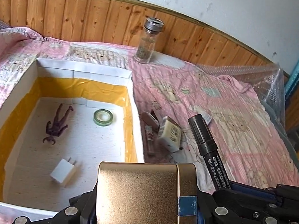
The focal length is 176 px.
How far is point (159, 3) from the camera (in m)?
0.57
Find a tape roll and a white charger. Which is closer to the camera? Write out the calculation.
Tape roll: pixel (103, 117), depth ~ 41.3 cm
White charger: pixel (64, 171), depth ~ 28.2 cm
Compare the depths: 28.2 < 41.3
Closer: white charger
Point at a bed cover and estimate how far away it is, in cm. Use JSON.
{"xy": [246, 138], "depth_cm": 55.8}
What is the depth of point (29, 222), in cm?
6.5
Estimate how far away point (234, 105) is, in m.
0.69
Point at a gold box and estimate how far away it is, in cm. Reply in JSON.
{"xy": [143, 204], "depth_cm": 8.1}
